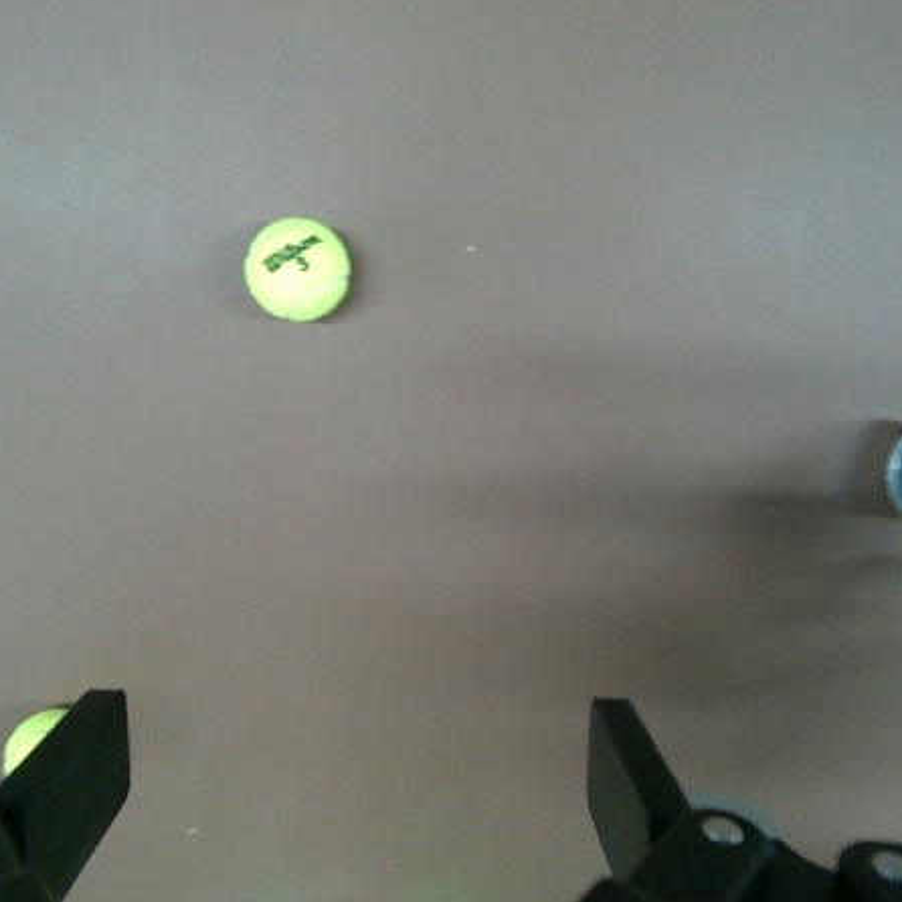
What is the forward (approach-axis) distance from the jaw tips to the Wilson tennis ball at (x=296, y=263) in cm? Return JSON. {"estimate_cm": 35.5}
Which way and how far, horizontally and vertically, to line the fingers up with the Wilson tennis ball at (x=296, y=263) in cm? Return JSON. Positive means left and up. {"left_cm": 6.3, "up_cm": 14.9}
